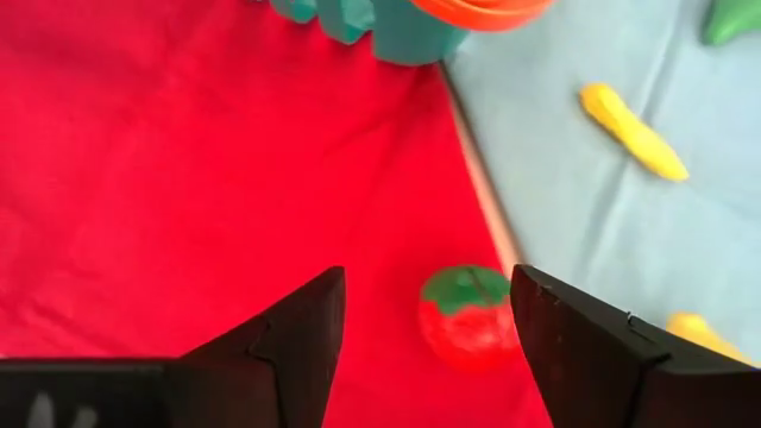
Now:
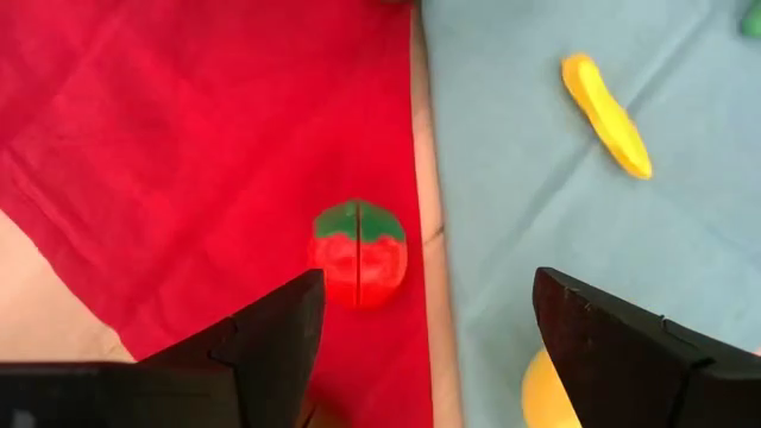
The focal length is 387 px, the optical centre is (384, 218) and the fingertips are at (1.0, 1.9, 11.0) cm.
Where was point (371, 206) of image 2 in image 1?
[473, 268]
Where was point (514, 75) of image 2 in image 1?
[543, 110]
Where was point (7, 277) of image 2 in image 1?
out of view
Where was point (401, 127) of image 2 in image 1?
[462, 180]
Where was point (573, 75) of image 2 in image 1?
[595, 102]
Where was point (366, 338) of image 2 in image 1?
[488, 397]
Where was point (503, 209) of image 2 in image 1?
[571, 235]
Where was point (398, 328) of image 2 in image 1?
[516, 385]
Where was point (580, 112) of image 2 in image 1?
[608, 132]
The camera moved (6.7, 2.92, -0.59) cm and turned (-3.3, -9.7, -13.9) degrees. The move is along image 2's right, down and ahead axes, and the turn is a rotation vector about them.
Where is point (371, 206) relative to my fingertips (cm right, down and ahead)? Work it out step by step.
In image 1: (473, 268)
Lens distortion: small
With the camera's turn undone = (473, 268) rotated by (3.3, 9.7, 13.9) degrees = (531, 277)
Disparity in x = 531 - 371 = 160 px
Pixels from centre = 531 - 384 = 147 px
Depth = (focal length * move right - pixels from centre * move ahead) / disparity = (387 * 6.7 - 147 * (-0.59)) / 160 = (2592.9 - (-86.73)) / 160 = 2679.63 / 160 = 16.7 cm
Right of the camera = (x - centre x) * depth / focal length = (371 - 384) * 16.7 / 387 = -0.6 cm
Down from the camera = (y - centre y) * depth / focal length = (206 - 218) * 16.7 / 387 = -0.5 cm
From the fingertips = (right, down, depth) - fingertips = (-0.6, -0.5, 16.7) - (1.0, 1.9, 11.0) = (-1.6, -2.4, 5.7) cm
Between the fingers? no
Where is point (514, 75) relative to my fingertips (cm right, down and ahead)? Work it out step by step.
In image 1: (543, 110)
Lens distortion: small
With the camera's turn undone = (543, 110) rotated by (3.3, 9.7, 13.9) degrees = (657, 129)
Disparity in x = 657 - 514 = 143 px
Pixels from centre = 657 - 384 = 273 px
Depth = (focal length * move right - pixels from centre * move ahead) / disparity = (387 * 6.7 - 273 * (-0.59)) / 143 = (2592.9 - (-161.07)) / 143 = 2753.97 / 143 = 19.3 cm
Right of the camera = (x - centre x) * depth / focal length = (514 - 384) * 19.3 / 387 = 6.5 cm
Down from the camera = (y - centre y) * depth / focal length = (75 - 218) * 19.3 / 387 = -7.1 cm
From the fingertips = (right, down, depth) - fingertips = (6.5, -7.1, 19.3) - (1.0, 1.9, 11.0) = (5.5, -9.0, 8.3) cm
Between the fingers? no
